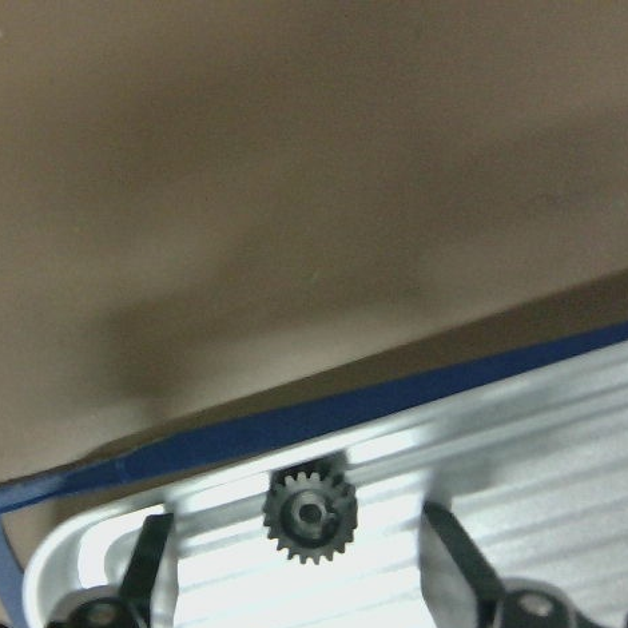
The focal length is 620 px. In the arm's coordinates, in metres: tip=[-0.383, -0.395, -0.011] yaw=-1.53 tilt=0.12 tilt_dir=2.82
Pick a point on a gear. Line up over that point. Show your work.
Gear: pixel (309, 508)
Spot straight below the gripper: (297, 544)
Error right in the picture: about 0.003 m
Error up in the picture: about 0.017 m
Picture right, in the arm's axes = (cos(yaw), sin(yaw)) = (cos(-1.53), sin(-1.53)) = (0.041, -0.999)
Picture up, in the arm's axes = (-sin(yaw), cos(yaw)) = (0.999, 0.041)
Move = error right * picture right + error up * picture up = 0.003 * (0.041, -0.999) + 0.017 * (0.999, 0.041) = (0.017, -0.002) m
Goal = tip + move = (-0.383, -0.395) + (0.017, -0.002) = (-0.366, -0.397) m
Length of the move = sqrt(0.017^2 + (-0.002)^2) = 0.017 m
Lined up before moving (within 0.02 m)? 0.017 < 0.02, so yes
